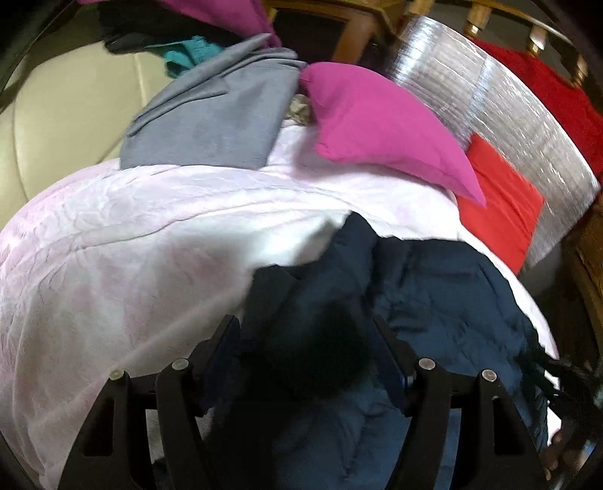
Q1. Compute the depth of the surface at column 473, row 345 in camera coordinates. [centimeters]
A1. Around 14.8 cm

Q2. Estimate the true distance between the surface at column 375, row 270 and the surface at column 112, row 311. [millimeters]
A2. Around 231 mm

